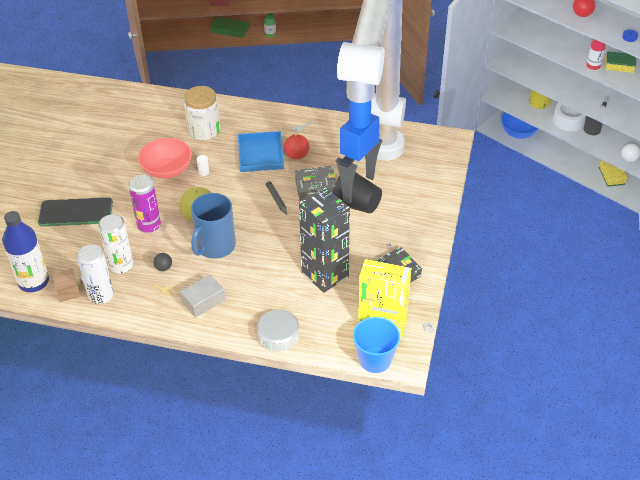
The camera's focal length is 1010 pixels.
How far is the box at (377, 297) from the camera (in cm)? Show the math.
Actual span: about 9.6 cm
Edge pixels: (359, 296), (408, 300)
Span in the image = sqrt((408 - 359)^2 + (300 - 296)^2) = 49 px
Distance = focal length * actual span / span in the image = 1010 * 9.6 / 49 = 197.9 cm
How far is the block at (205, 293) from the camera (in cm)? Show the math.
Actual span: about 8.2 cm
Edge pixels: (185, 305), (220, 285)
Span in the image = sqrt((220 - 185)^2 + (305 - 285)^2) = 40 px
Distance = focal length * actual span / span in the image = 1010 * 8.2 / 40 = 207.1 cm
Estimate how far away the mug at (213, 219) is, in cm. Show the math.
Actual span: about 13.9 cm
Edge pixels: (213, 193), (213, 258)
Span in the image = 258 - 193 = 65 px
Distance = focal length * actual span / span in the image = 1010 * 13.9 / 65 = 216.0 cm
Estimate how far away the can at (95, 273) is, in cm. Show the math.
Actual span: about 5.1 cm
Edge pixels: (83, 277), (108, 271)
Span in the image = sqrt((108 - 83)^2 + (277 - 271)^2) = 26 px
Distance = focal length * actual span / span in the image = 1010 * 5.1 / 26 = 198.1 cm
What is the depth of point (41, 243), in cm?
221.2
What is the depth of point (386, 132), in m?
2.34
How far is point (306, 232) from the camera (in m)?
2.03
